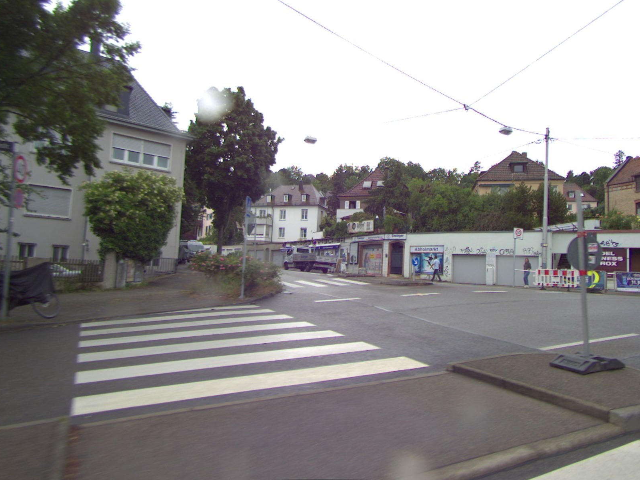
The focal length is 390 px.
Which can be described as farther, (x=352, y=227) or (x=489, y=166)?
(x=489, y=166)

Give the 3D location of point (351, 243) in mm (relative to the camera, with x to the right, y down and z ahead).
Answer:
(2920, 344, 35970)

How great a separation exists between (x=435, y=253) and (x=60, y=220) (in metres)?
22.9

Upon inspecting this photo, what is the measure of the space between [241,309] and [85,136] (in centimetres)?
688

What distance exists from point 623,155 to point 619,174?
4.93m

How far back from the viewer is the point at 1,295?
812 centimetres

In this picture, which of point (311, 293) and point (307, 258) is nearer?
point (311, 293)

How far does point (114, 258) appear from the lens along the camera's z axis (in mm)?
15970

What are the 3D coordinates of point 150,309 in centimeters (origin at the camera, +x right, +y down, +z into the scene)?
(-400, 156, 931)

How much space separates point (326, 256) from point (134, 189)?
19114 mm

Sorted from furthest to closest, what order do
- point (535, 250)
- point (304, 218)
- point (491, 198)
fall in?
point (304, 218)
point (491, 198)
point (535, 250)

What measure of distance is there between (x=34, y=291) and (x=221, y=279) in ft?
18.9

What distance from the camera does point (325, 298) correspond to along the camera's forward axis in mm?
11343

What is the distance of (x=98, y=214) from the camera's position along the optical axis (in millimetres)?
15343

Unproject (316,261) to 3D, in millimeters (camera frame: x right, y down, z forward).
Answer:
(-263, 1743, 33330)

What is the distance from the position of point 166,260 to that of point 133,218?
21.8 feet

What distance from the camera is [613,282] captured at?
19146 mm

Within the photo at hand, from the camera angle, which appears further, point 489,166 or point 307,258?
point 489,166

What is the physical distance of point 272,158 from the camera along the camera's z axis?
3188cm

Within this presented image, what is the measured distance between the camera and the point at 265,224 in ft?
222

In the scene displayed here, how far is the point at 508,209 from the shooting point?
102ft

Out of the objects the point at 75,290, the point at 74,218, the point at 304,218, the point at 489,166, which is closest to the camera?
the point at 75,290

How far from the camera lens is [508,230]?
1032 inches
